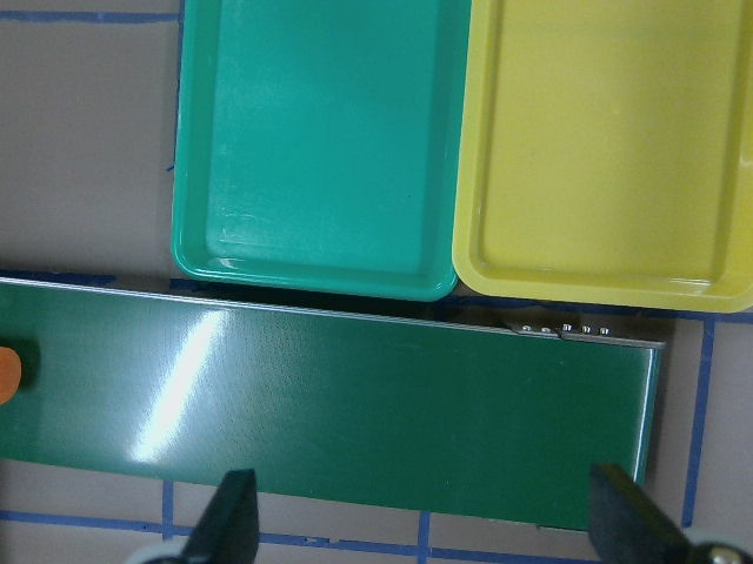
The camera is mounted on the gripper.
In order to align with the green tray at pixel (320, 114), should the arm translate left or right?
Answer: left
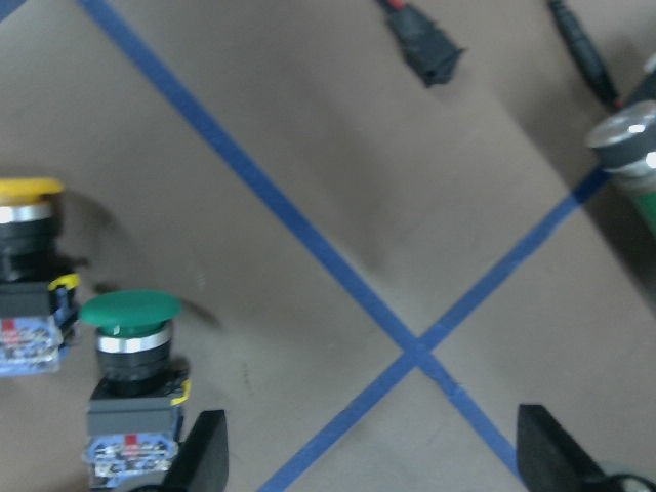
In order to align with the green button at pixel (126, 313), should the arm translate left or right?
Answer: left
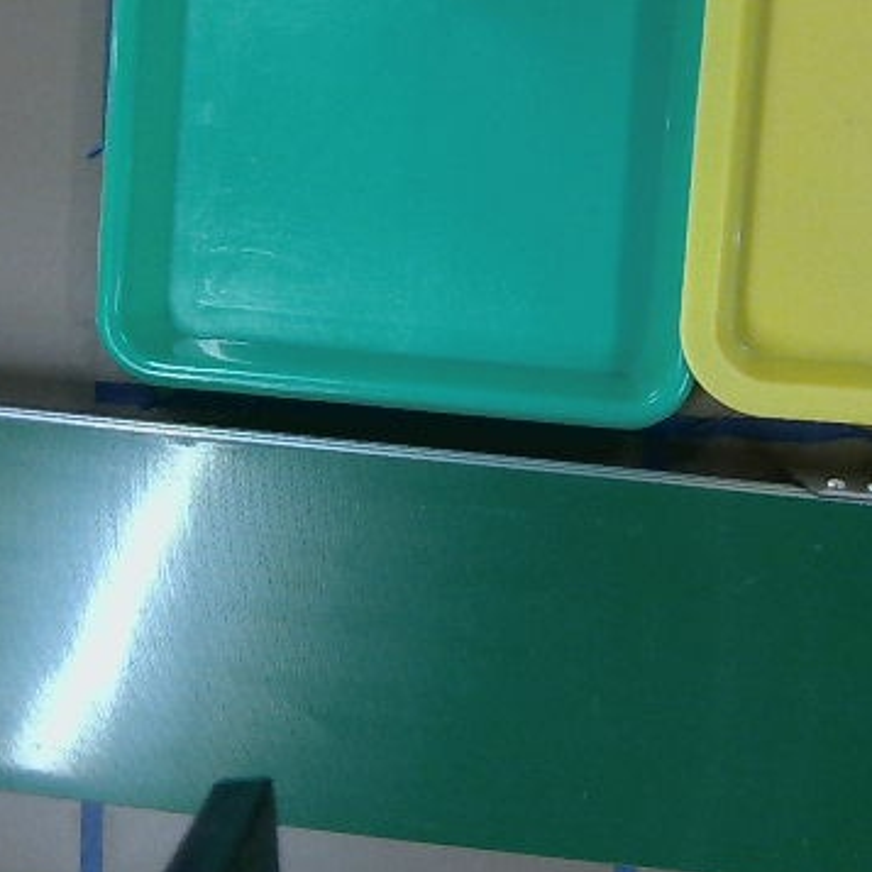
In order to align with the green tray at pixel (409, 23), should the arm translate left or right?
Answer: left
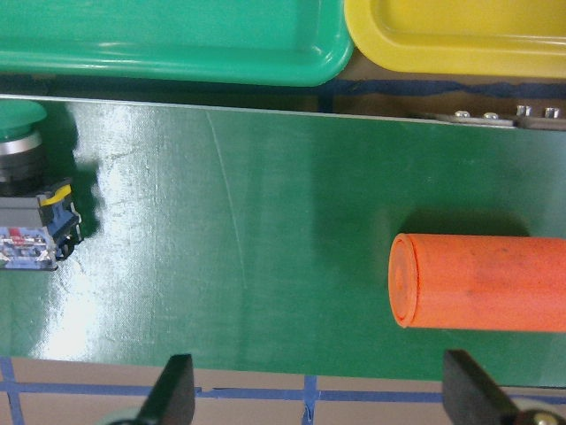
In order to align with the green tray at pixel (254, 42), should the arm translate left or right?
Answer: left
